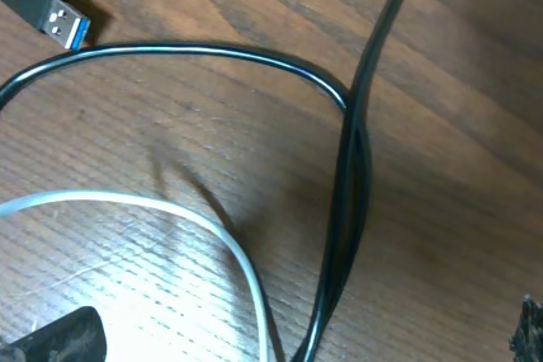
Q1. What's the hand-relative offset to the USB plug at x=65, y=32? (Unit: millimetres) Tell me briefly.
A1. Move the gripper 79 millimeters left, 66 millimeters up and 74 millimeters forward.

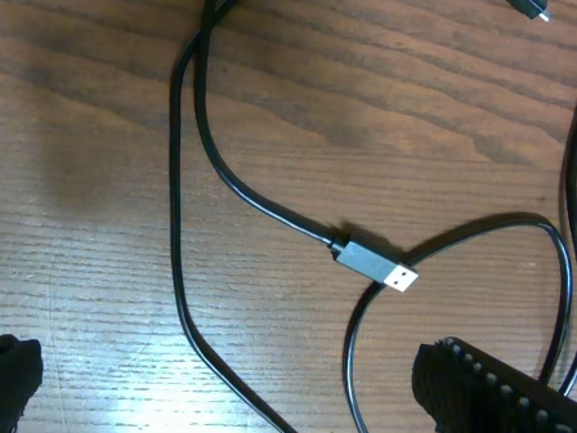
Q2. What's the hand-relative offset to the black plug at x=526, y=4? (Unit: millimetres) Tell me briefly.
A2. Move the gripper 141 millimeters right, 75 millimeters up and 150 millimeters forward.

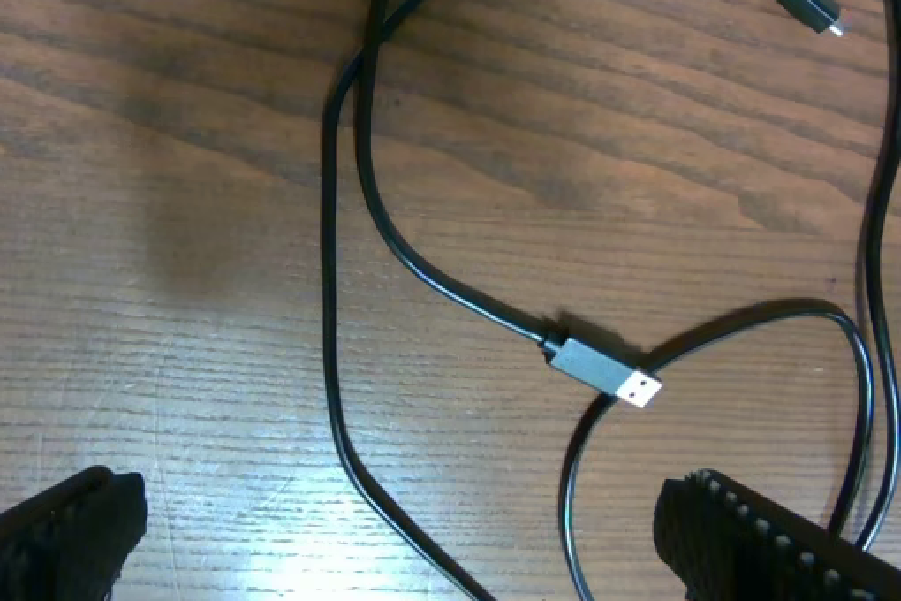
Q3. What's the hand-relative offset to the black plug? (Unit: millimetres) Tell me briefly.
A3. Move the gripper 141 millimeters right, 76 millimeters up and 148 millimeters forward.

